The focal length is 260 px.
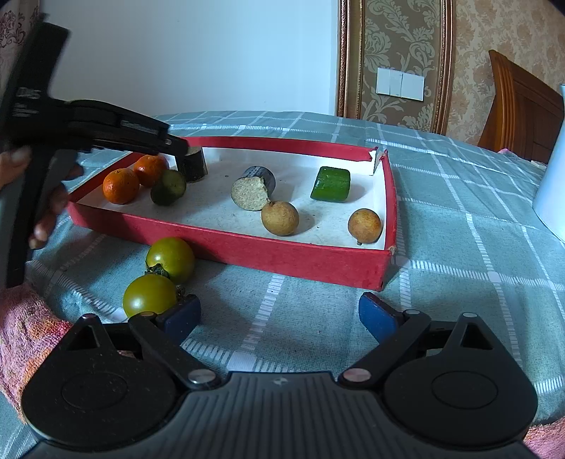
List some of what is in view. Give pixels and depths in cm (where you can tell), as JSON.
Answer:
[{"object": "red tray", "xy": [247, 252], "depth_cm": 16.9}, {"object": "pink towel", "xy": [25, 328]}, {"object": "longan", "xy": [280, 218], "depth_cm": 19.8}]

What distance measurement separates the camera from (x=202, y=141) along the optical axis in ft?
1.107

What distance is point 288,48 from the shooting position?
70.7cm

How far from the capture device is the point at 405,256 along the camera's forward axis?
0.634ft

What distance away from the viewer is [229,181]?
11.37 inches

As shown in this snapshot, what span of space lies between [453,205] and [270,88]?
2.441 ft

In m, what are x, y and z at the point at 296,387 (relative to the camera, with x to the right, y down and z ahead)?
(0.004, 0.034, 0.053)

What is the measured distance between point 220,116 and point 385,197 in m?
0.495

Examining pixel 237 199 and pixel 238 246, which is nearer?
pixel 238 246

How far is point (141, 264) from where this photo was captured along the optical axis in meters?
0.187

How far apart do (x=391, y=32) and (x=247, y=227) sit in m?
0.812

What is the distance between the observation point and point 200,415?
0.043 meters

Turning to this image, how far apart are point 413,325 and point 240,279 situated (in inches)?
4.81

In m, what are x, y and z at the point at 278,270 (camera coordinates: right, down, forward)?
(-0.001, 0.022, 0.174)

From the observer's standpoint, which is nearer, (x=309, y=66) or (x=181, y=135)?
(x=181, y=135)

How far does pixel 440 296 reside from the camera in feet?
0.520

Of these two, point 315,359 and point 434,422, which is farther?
point 315,359

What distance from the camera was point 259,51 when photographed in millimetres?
713
